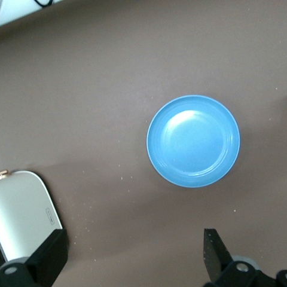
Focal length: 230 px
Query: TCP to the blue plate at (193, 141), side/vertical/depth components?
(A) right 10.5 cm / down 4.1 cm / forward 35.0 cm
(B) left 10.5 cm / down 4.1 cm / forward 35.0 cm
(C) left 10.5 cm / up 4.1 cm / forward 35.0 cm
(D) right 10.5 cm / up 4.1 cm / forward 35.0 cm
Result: D
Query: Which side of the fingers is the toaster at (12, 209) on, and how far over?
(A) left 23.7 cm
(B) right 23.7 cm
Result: A
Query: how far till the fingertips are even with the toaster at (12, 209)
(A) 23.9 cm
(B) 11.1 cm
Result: A
